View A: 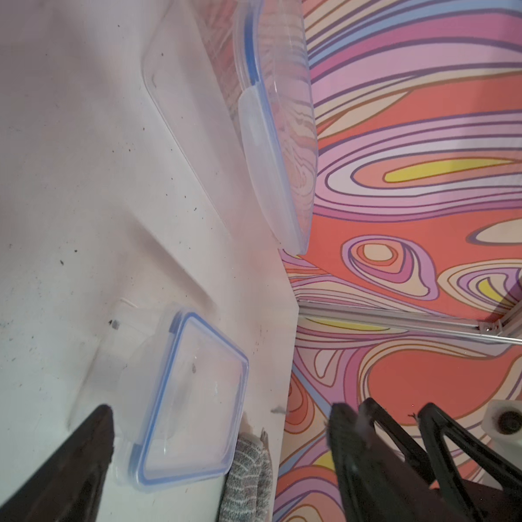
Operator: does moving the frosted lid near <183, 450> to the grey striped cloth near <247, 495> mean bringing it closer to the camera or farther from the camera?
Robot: farther
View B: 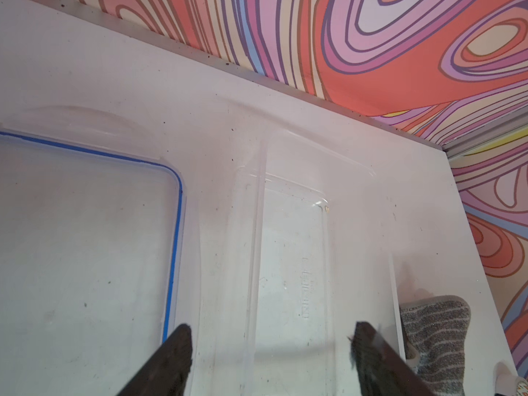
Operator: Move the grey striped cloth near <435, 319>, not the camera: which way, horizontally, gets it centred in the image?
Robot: left
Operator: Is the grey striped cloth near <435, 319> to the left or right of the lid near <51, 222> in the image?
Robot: right
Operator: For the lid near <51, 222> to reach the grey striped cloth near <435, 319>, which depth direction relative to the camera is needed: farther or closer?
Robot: farther
